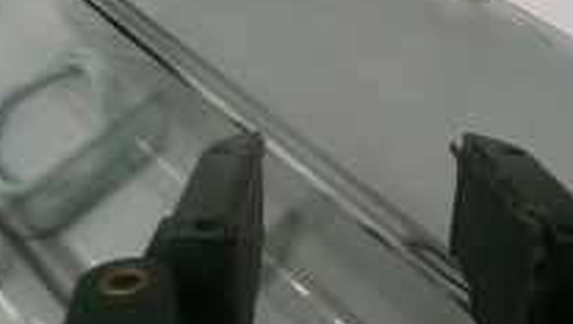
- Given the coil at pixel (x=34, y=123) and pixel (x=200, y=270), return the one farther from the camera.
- It's the coil at pixel (x=34, y=123).
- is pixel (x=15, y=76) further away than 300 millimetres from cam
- no
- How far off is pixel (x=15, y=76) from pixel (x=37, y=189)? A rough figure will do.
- Estimated: 54 millimetres.
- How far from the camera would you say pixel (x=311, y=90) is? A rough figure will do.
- Roughly 216 millimetres from the viewpoint.
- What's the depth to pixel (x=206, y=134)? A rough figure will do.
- 196 millimetres from the camera.
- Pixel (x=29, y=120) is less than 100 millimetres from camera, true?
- no
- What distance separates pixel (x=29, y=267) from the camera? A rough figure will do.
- 183 millimetres, roughly.
